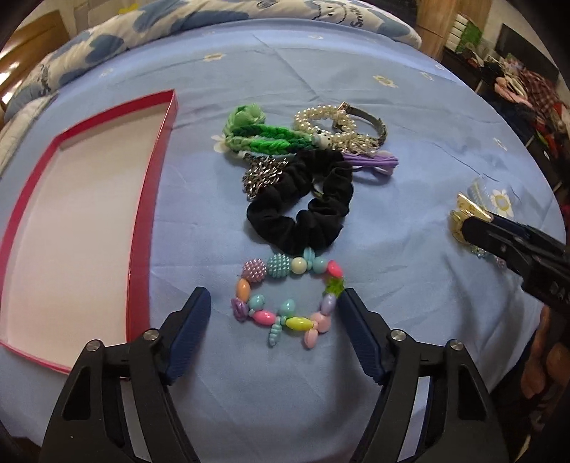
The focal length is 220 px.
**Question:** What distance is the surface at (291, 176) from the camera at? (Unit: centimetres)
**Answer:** 14.6

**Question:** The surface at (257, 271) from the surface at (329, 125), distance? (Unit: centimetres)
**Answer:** 17.1

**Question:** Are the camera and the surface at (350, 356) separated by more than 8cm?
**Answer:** yes

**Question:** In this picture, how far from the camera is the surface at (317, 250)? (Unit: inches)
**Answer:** 5.2

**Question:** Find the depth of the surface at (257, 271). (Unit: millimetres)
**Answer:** 121

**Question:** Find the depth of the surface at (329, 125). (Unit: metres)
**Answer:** 0.205

